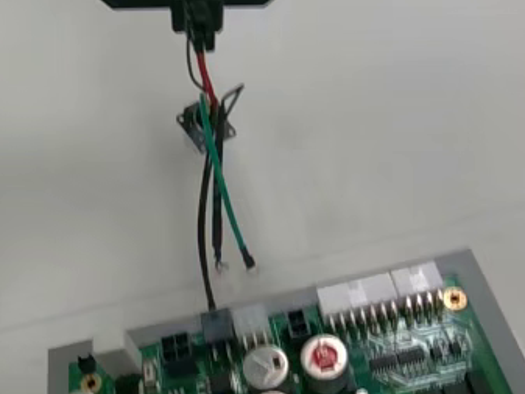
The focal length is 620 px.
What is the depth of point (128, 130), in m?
0.59
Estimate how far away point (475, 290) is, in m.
0.25
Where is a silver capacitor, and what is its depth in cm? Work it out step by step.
Position in the image: (326, 362)
Edge pixels: (324, 335), (324, 393)
Size in the image = 393 - 335 = 58 px
Physical size ≈ 2.2 cm
Depth = focal length · physical size / size in the image = 620 · 2.2 / 58 = 23.5 cm
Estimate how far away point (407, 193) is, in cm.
46.8
